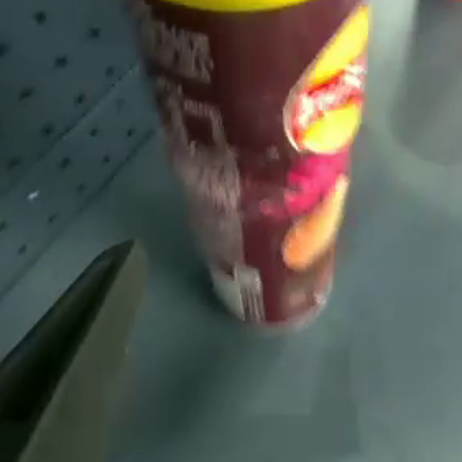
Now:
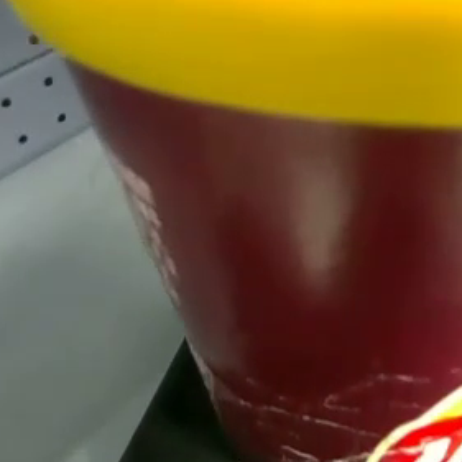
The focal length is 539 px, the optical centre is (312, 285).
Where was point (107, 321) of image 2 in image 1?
hidden
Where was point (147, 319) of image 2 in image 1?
hidden
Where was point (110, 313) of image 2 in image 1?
hidden
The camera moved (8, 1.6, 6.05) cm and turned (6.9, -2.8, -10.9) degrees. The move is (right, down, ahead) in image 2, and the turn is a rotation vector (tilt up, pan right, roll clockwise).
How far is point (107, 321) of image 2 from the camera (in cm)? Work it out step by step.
Same point in image 1: hidden, so can't triangulate
Depth by eye ≈ 24.5 cm
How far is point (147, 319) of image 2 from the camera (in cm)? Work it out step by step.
Same point in image 1: hidden, so can't triangulate
Depth by eye ≈ 24.7 cm
